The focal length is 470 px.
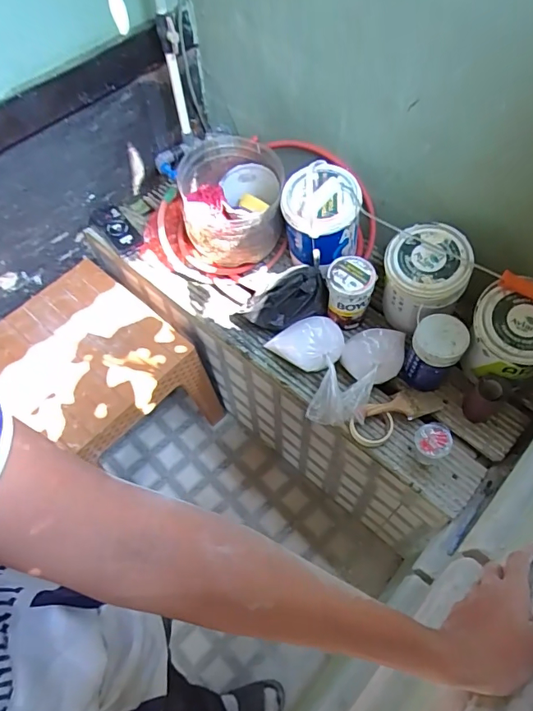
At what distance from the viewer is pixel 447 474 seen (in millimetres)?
987

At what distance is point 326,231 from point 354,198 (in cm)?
10.0

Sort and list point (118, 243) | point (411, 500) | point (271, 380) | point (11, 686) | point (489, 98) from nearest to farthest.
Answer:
point (11, 686) < point (489, 98) < point (411, 500) < point (271, 380) < point (118, 243)

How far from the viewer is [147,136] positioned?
4.247 ft

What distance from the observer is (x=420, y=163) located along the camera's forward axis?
3.686 ft

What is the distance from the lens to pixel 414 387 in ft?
3.57

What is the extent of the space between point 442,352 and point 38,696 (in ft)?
2.79

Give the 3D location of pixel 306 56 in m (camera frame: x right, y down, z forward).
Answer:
(0.090, -0.628, 1.069)

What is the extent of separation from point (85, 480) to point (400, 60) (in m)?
0.94

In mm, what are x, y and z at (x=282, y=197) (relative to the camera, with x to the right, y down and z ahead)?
(41, -353, 1116)

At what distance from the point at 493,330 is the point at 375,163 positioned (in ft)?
1.79

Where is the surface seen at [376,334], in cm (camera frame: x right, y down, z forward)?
(25.0, -4.1, 105.5)

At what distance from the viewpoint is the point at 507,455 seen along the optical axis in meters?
1.00

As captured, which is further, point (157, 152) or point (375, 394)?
point (157, 152)

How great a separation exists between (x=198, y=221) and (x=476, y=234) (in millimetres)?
659

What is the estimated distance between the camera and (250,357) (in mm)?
1162

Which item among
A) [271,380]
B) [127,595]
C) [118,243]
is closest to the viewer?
[127,595]

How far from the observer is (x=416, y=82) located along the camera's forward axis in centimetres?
92.4

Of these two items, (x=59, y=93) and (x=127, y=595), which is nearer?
(x=127, y=595)

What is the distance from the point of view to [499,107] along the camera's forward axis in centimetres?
93.3

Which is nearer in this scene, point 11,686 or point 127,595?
point 127,595

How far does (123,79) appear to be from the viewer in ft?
3.76

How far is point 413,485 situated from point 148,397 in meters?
0.68
